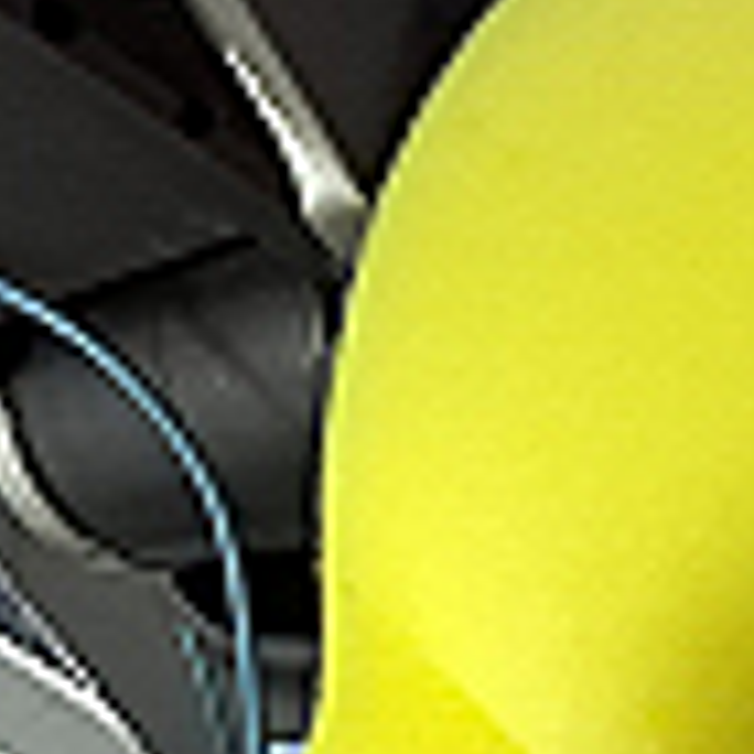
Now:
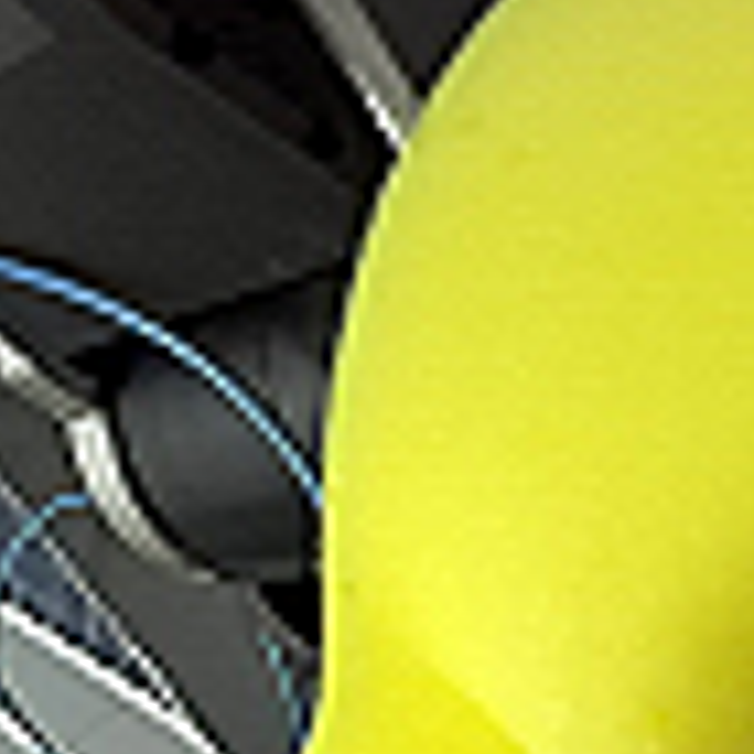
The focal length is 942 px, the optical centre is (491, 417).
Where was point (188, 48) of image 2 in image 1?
[51, 24]
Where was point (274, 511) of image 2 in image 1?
[168, 498]
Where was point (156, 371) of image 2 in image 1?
[48, 351]
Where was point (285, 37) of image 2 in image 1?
[155, 14]
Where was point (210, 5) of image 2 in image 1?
out of view
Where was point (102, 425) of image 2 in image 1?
out of view
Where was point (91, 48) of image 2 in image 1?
out of view
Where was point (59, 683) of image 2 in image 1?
out of view
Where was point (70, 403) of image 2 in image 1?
out of view
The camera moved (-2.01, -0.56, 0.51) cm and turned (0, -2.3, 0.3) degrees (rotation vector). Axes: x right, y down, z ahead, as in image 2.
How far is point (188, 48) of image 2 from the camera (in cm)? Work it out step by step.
Same point in image 1: (51, 24)
Lens distortion: small
Corrected for the turn = (51, 24) rotated by (0, 2.3, -0.3) degrees = (94, 33)
Shift in x = 94 − 188 = -94 px
Pixels from centre = 94 − 491 = -397 px
Depth = (focal length × move right − pixels from centre × move ahead) / shift = (942 × (-2.01) − (-397) × 0.51) / (-94) = (-1893.42 − (-202.47)) / (-94) = -1690.95 / (-94) = 18.0 cm
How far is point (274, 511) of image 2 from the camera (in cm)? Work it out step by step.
Same point in image 1: (168, 498)
Lens distortion: small
Corrected for the turn = (168, 498) rotated by (0, 2.3, -0.3) degrees = (210, 499)
Shift in x = 210 − 274 = -64 px
Pixels from centre = 210 − 491 = -281 px
Depth = (focal length × move right − pixels from centre × move ahead) / shift = (942 × (-2.01) − (-281) × 0.51) / (-64) = (-1893.42 − (-143.31)) / (-64) = -1750.11 / (-64) = 27.3 cm
